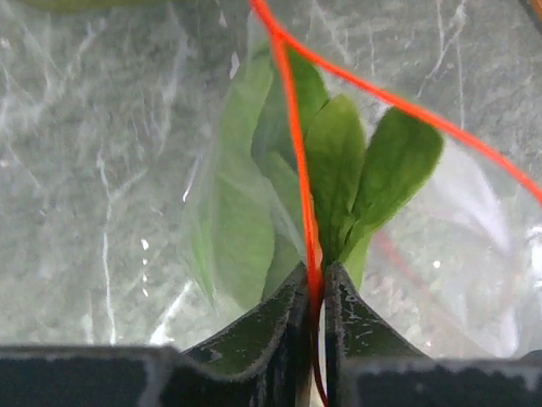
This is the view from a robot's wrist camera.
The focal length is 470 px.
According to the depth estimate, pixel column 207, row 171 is 33 cm from the camera.
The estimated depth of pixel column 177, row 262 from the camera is 32 cm.
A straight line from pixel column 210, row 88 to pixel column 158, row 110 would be 4 cm long.
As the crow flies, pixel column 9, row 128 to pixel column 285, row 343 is 27 cm.
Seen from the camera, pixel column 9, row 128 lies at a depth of 29 cm.
